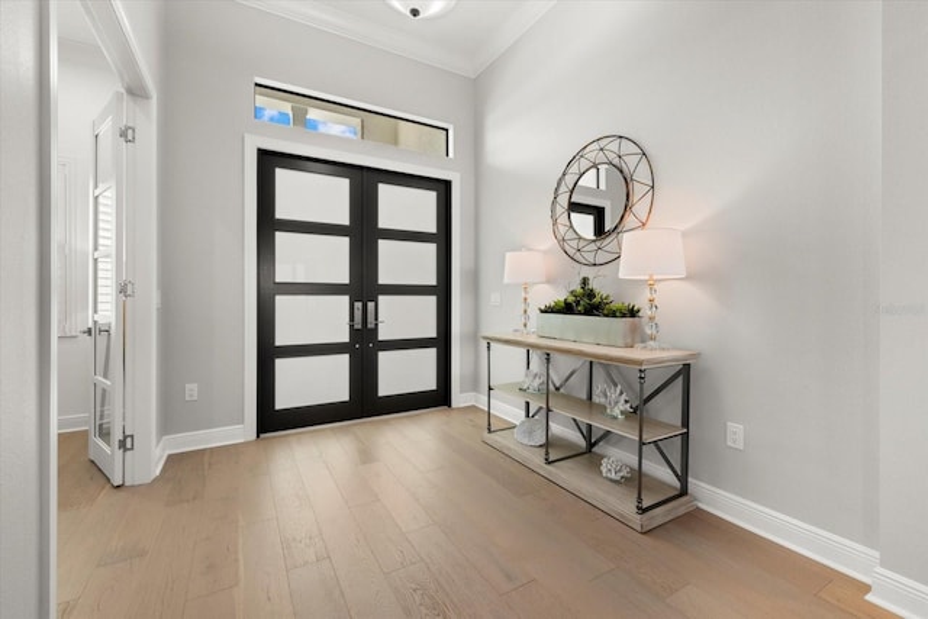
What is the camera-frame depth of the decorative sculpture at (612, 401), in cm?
237.3
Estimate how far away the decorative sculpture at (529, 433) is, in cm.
299.0
